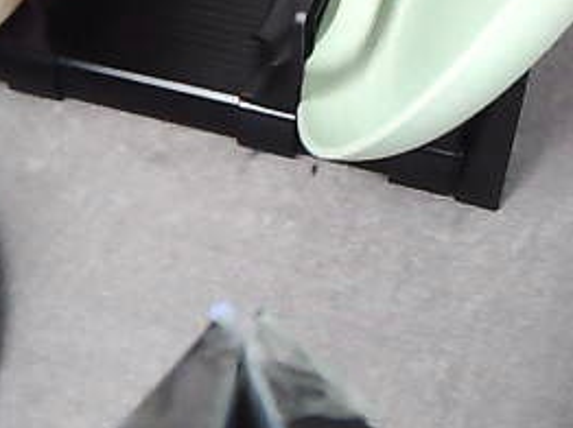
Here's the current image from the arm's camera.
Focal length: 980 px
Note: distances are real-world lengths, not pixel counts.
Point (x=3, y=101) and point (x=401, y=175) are 7 inches apart.
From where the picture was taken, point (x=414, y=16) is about 14 inches away.
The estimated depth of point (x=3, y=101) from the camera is 16 inches.
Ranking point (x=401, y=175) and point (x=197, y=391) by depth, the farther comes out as point (x=401, y=175).
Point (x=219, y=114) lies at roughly 15 inches from the camera.
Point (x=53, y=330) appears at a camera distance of 14 inches.
